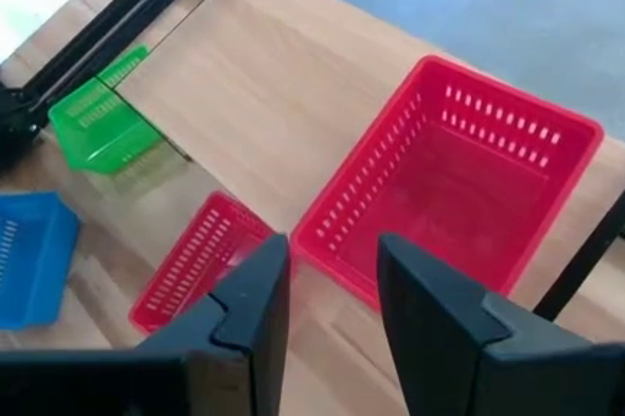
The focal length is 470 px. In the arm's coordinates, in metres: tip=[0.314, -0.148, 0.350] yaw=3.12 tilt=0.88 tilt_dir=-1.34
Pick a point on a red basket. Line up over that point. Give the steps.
Red basket: pixel (458, 173)
Going straight down, the gripper lands at: (419, 375)
Gap right in the image ≈ 0.048 m
Gap up in the image ≈ 0.114 m
Image right, in the arm's axes = (cos(yaw), sin(yaw)) = (cos(3.12), sin(3.12)) = (-1.000, 0.022)
Image up, in the arm's axes = (-sin(yaw), cos(yaw)) = (-0.022, -1.000)
Move = gap right · image right + gap up · image up = 0.048 · (-1.000, 0.022) + 0.114 · (-0.022, -1.000) = (-0.051, -0.113) m
Goal = tip + move = (0.314, -0.148) + (-0.051, -0.113) = (0.263, -0.261) m
Length of the move = √((-0.051)² + (-0.113)²) = 0.124 m
Lined up to begin with (within 0.02 m)? 0.124 ≥ 0.02, so no
